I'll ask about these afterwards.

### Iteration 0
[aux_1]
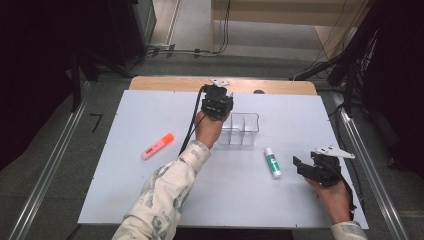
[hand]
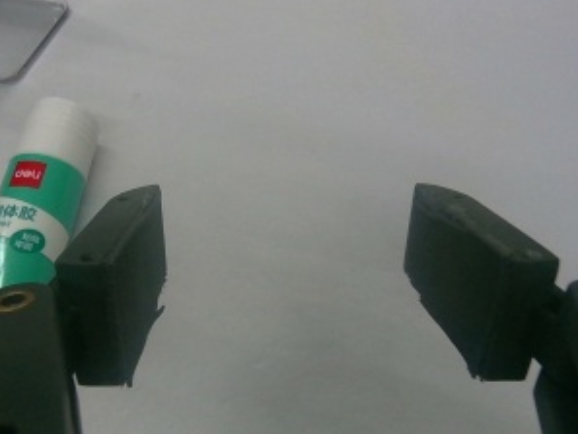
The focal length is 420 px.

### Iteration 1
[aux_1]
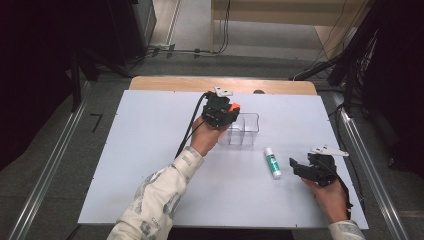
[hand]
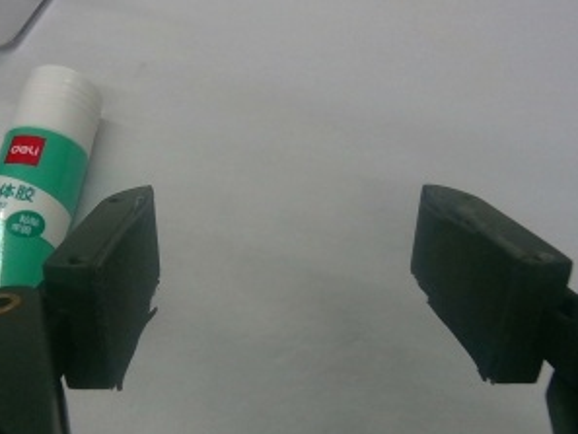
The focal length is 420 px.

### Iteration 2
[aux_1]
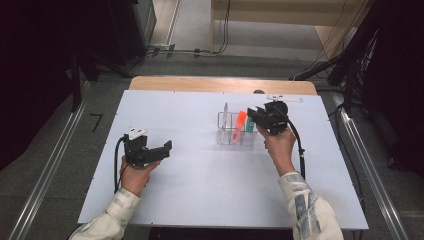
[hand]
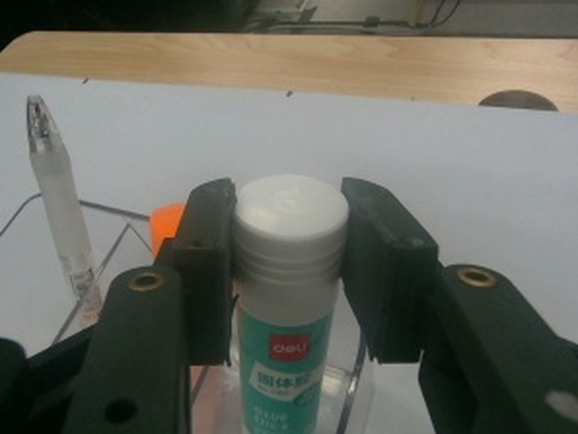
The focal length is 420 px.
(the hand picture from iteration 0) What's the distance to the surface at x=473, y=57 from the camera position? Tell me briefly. About 20.6 centimeters.
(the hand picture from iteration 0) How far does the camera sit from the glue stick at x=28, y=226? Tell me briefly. Maybe 12.3 centimeters.
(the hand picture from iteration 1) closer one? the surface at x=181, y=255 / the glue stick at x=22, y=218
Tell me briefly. The glue stick at x=22, y=218 is in front.
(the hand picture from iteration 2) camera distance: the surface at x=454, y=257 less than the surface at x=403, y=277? no
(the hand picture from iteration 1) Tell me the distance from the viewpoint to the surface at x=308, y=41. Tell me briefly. Approximately 17.8 centimeters.
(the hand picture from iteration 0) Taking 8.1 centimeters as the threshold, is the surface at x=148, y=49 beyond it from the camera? yes
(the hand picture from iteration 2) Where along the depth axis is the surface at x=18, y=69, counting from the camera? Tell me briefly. Estimated at 44.7 centimeters.
